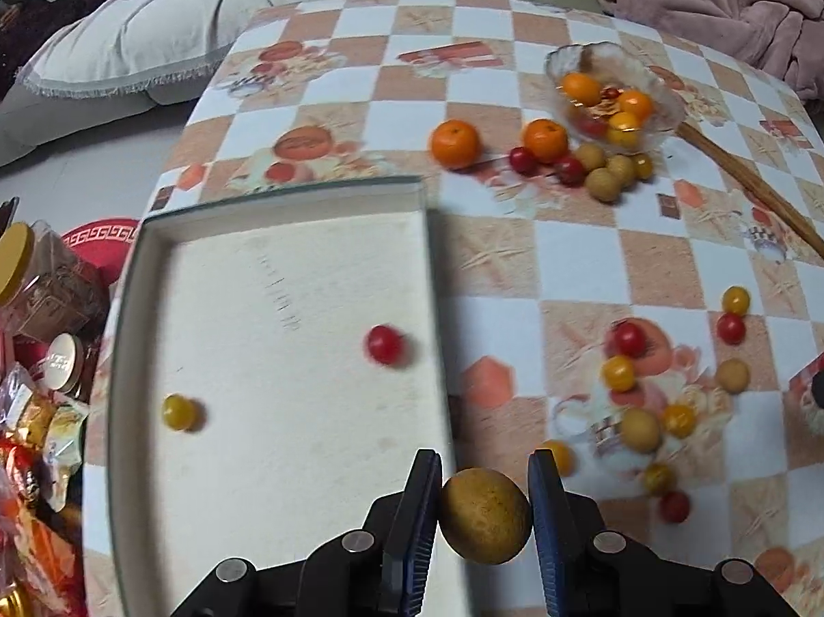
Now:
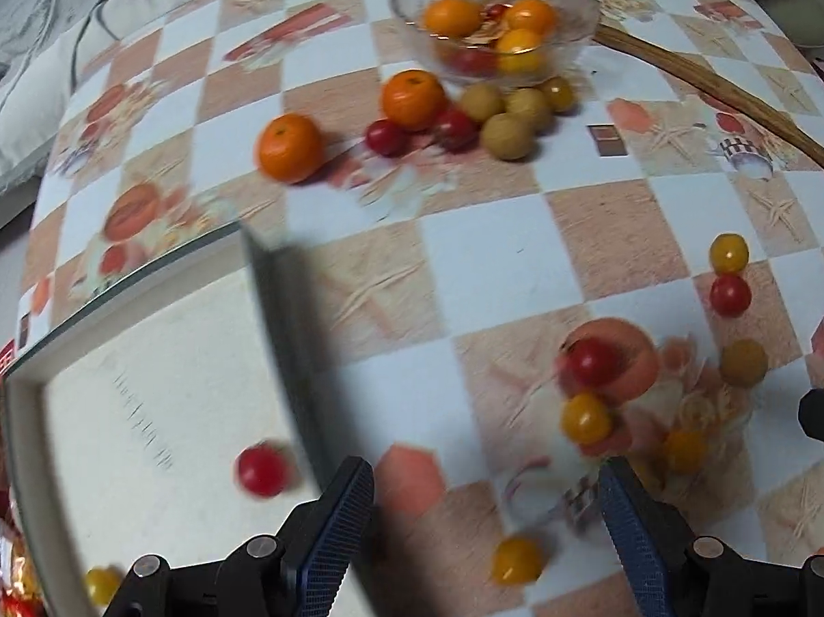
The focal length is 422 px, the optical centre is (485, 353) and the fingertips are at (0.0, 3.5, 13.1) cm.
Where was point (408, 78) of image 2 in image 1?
[547, 125]
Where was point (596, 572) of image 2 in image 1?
[600, 492]
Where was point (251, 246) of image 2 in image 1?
[424, 199]
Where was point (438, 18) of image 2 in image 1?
[572, 87]
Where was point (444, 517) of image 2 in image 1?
[507, 415]
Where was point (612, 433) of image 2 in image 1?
[633, 392]
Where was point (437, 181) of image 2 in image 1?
[550, 201]
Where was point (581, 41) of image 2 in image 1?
[667, 132]
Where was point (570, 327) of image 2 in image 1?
[617, 317]
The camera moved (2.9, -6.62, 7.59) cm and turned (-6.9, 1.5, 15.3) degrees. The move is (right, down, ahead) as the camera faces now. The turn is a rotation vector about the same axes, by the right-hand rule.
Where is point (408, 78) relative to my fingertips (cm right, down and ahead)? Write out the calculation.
Same point in image 1: (547, 125)
Lens distortion: too large to triangulate
Depth ≈ 18.4 cm
Right of the camera ≈ -4.0 cm
Down from the camera ≈ -14.4 cm
Offset = (right, down, depth) - fingertips = (-4.0, -14.4, 18.4) - (0.0, 3.5, 13.1) = (-4.0, -17.9, 5.3) cm
Is that point where the fingertips would close? no
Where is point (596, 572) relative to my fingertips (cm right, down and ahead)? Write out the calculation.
Same point in image 1: (600, 492)
Lens distortion: too large to triangulate
Depth ≈ 16.9 cm
Right of the camera ≈ 5.1 cm
Down from the camera ≈ 10.0 cm
Offset = (right, down, depth) - fingertips = (5.1, 10.0, 16.9) - (0.0, 3.5, 13.1) = (5.1, 6.5, 3.8) cm
Is that point where the fingertips would close? no
